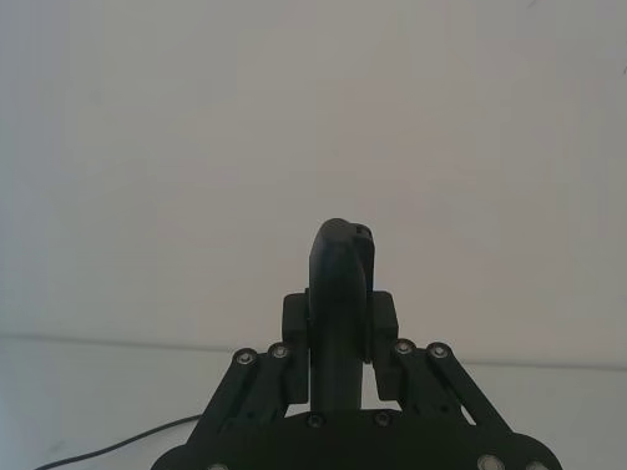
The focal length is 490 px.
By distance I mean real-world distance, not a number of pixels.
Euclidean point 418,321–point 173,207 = 32 cm
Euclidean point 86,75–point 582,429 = 61 cm
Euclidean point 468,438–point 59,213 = 67 cm
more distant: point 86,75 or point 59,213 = point 59,213
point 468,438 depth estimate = 11 cm
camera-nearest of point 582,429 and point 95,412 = point 582,429
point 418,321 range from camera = 55 cm
